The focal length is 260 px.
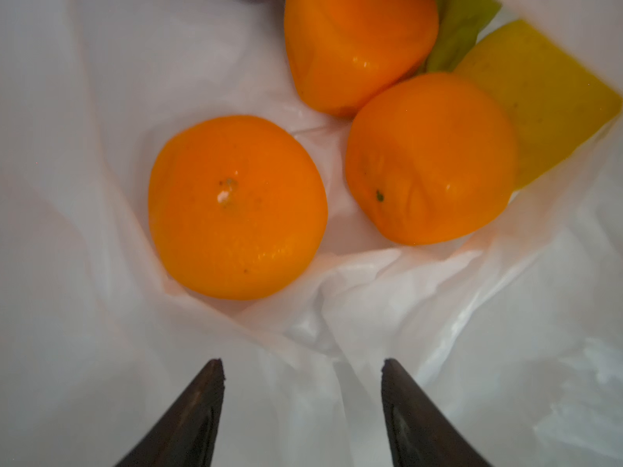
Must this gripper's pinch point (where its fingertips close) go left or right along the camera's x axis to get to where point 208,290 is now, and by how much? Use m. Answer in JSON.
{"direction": "left", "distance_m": 0.036}

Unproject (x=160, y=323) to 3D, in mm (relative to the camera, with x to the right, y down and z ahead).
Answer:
(-76, 42, 131)

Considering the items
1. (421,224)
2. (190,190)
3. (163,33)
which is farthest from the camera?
(163,33)

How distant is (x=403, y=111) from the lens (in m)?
0.108

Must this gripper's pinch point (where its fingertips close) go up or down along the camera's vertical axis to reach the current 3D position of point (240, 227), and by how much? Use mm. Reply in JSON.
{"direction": "up", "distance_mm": 51}

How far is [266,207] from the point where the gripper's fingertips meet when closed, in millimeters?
59

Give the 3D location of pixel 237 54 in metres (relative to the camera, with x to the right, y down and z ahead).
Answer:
(-0.042, -0.094, 0.144)

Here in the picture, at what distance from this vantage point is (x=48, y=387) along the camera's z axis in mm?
119

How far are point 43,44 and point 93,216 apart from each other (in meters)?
0.085

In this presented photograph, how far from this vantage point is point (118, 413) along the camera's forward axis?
0.410 feet

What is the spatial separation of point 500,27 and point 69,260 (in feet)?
0.765

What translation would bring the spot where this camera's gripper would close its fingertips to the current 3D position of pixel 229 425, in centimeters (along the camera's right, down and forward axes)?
(-3.7, 4.1, 3.7)

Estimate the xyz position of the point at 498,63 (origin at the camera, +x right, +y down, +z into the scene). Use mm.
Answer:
(83, -71, 118)

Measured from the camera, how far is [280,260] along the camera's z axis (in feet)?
0.332

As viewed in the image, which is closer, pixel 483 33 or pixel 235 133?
pixel 235 133

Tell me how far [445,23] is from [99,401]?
0.240 meters

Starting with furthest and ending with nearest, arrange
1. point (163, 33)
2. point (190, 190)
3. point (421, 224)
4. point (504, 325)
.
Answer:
point (504, 325) → point (163, 33) → point (421, 224) → point (190, 190)

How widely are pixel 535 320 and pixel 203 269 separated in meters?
0.206

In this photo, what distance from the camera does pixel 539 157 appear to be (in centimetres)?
11.8

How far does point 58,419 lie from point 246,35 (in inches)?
8.02

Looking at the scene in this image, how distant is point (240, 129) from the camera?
101mm

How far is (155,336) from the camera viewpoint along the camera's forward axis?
0.130 m

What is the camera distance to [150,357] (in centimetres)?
12.9

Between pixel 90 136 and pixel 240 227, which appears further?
pixel 90 136

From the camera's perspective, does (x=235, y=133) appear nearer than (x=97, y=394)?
Yes

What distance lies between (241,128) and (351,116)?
68 millimetres

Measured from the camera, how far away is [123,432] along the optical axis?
0.125m
